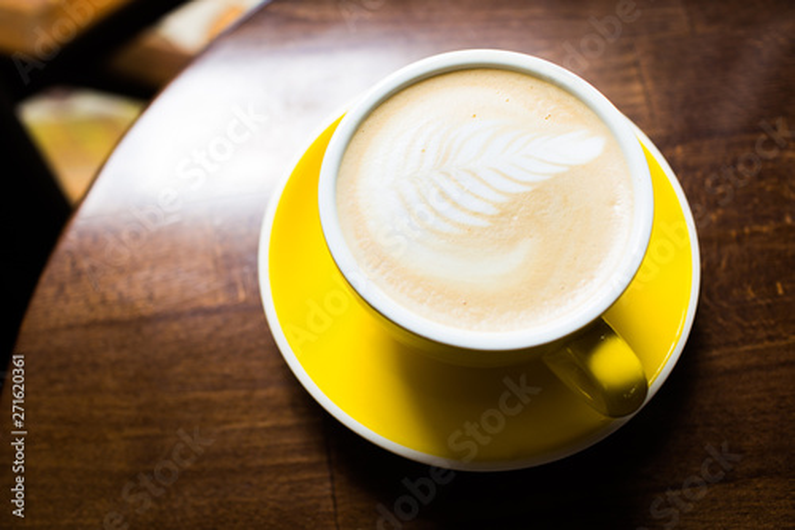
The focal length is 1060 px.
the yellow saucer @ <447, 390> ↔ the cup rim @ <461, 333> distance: 2.0 inches
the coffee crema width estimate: 3.7 inches
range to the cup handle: 13.0 inches
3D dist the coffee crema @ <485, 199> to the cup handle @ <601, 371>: 2.6 inches
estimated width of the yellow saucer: 5.6 inches
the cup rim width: 4.2 inches
